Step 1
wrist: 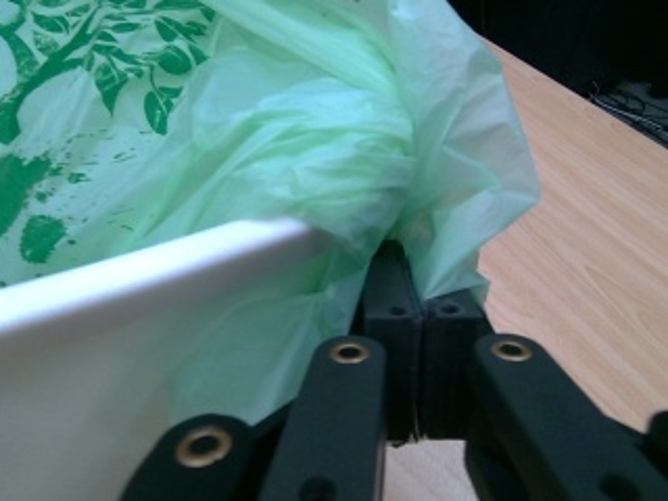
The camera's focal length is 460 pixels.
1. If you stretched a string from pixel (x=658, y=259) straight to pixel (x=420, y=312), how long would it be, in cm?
Roughly 27.7 cm in a straight line.
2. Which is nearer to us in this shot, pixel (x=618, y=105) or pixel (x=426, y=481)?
The closer one is pixel (x=426, y=481).
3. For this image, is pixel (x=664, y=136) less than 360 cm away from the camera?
yes
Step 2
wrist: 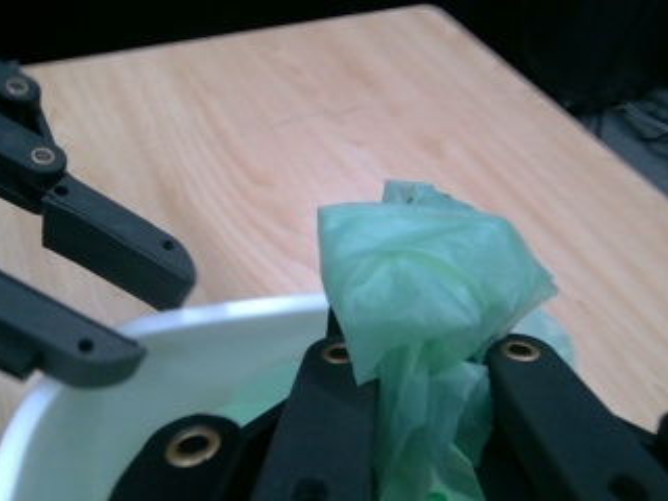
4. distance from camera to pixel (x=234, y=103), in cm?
Looks like 43.0 cm.
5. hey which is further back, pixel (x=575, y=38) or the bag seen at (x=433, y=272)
That's pixel (x=575, y=38).
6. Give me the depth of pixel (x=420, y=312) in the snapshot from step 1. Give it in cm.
I'd estimate 8.3 cm.
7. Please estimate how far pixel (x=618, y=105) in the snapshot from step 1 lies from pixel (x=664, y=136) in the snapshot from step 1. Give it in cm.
Somewhere around 21.3 cm.
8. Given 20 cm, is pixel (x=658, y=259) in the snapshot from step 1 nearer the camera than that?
no
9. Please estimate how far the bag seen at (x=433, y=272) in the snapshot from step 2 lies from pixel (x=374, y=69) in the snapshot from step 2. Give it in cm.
I'd say 45.8 cm.
